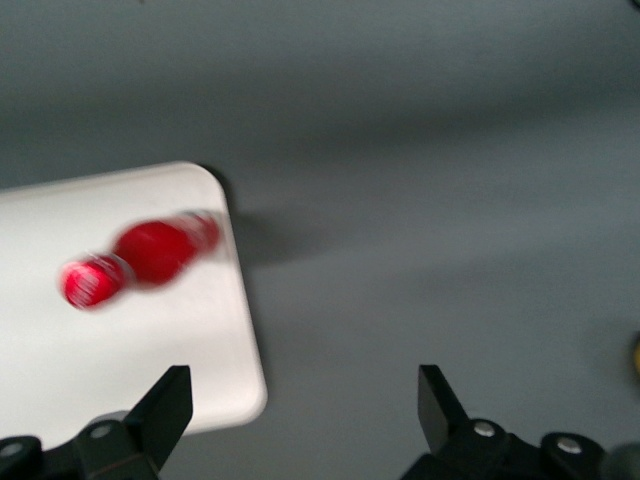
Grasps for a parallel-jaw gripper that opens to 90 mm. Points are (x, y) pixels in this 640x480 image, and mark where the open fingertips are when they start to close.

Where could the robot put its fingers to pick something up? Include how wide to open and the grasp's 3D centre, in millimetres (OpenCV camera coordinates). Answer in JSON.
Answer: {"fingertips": [[108, 227], [151, 301]], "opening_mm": 47, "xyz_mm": [-108, 13, 213]}

